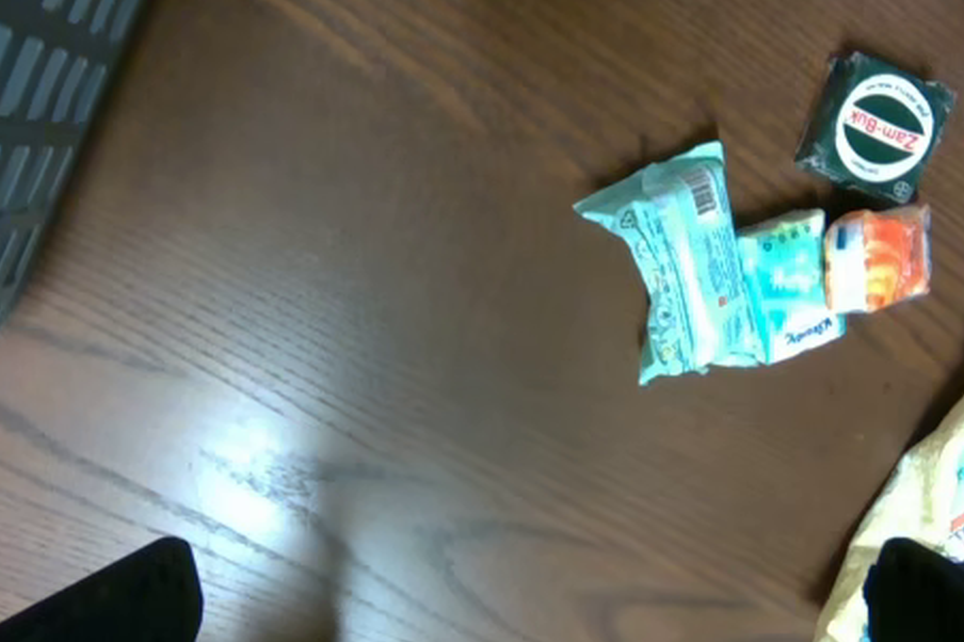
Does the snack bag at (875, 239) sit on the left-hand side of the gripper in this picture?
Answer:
no
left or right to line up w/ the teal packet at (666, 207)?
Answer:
right
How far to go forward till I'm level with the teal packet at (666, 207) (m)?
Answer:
approximately 0.268 m
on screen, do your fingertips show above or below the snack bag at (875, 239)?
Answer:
below
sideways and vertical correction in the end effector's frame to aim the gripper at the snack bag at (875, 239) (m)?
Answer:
right: 0.180 m, down: 0.040 m
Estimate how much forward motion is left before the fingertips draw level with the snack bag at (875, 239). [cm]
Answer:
approximately 27.2 cm
